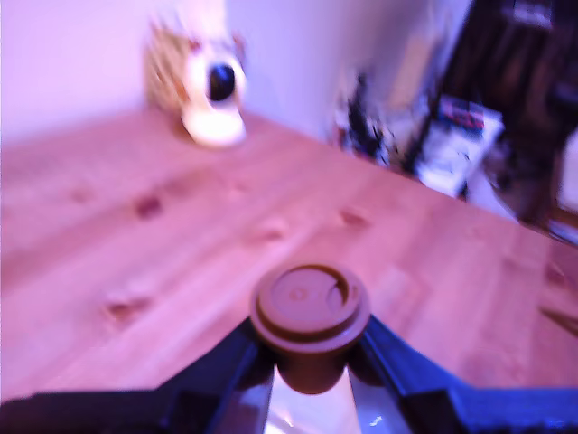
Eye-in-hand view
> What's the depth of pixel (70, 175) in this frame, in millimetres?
Approximately 464 millimetres
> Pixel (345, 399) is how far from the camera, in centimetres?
Approximately 30.5 centimetres
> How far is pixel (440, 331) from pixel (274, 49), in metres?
Approximately 0.730 metres
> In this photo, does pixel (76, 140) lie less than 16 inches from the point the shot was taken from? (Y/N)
N
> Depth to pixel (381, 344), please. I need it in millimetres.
Approximately 94 millimetres
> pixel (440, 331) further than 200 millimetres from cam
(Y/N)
Y
